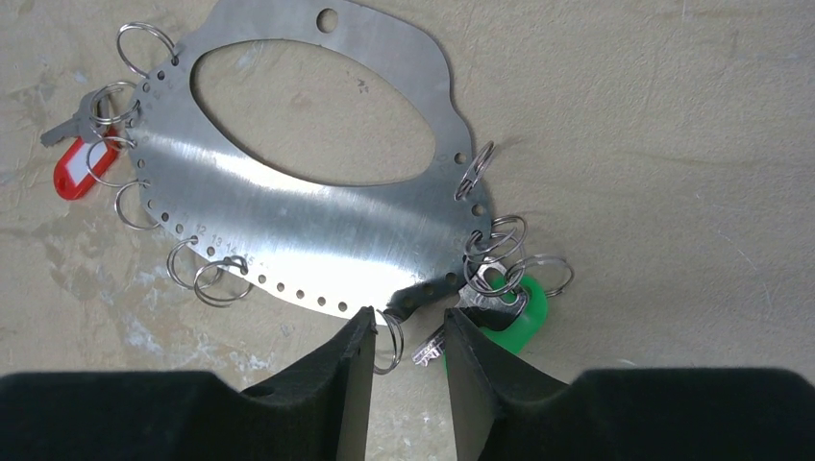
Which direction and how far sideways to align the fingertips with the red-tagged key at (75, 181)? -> 16.6 cm left
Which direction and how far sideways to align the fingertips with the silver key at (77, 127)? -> 16.5 cm left
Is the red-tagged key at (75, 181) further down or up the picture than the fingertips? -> up
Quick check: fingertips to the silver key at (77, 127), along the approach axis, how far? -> 9.7 cm
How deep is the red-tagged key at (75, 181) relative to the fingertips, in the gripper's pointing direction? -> 7.7 cm
